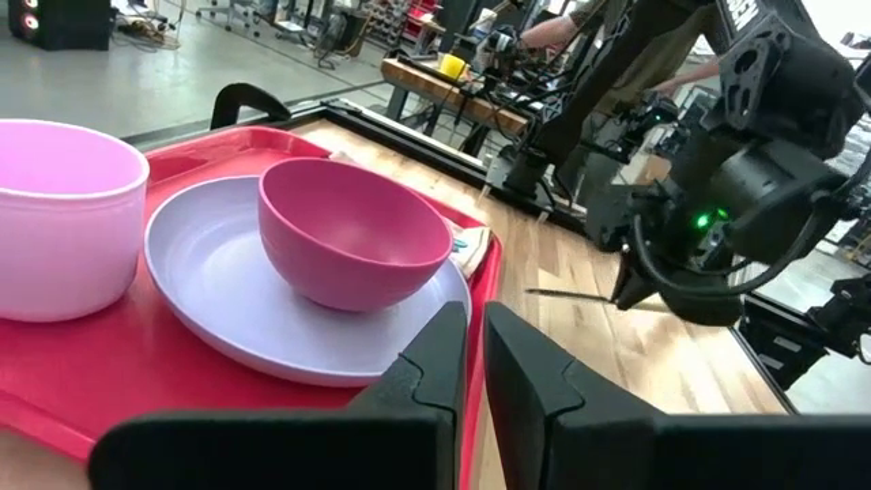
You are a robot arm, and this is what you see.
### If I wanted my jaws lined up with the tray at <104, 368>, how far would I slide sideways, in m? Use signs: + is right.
-0.198

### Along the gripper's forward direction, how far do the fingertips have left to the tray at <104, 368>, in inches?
4.4

